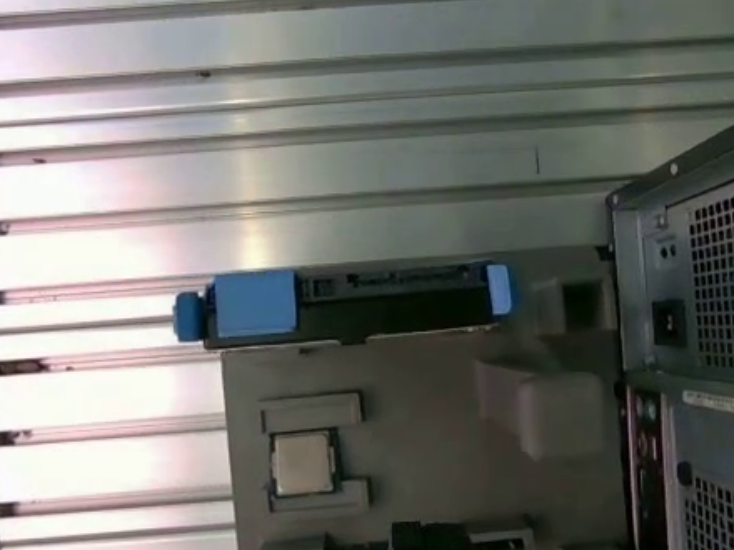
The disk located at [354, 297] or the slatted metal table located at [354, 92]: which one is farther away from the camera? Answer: slatted metal table
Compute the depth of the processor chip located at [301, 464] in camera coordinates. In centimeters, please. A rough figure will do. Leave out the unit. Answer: 35
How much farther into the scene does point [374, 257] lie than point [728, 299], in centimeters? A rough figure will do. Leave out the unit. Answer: 10
